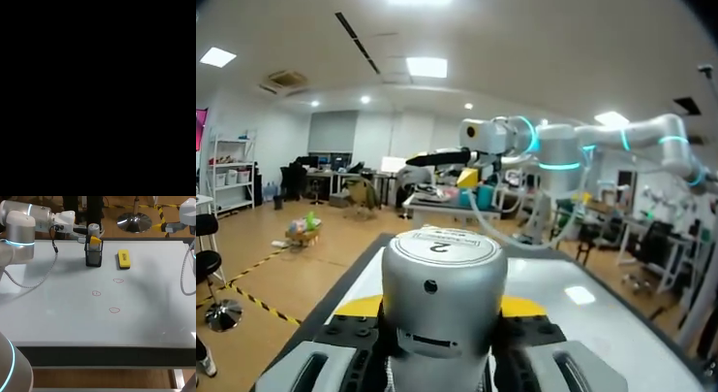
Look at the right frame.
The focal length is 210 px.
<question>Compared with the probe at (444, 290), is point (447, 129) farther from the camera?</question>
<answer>yes</answer>
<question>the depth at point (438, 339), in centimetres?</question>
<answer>6.1</answer>
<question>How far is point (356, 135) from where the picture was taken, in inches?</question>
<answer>177.5</answer>
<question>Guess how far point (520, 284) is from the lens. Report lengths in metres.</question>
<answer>0.420</answer>
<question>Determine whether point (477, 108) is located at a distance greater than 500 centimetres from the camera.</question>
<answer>no</answer>
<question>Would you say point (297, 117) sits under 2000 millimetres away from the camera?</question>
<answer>no</answer>
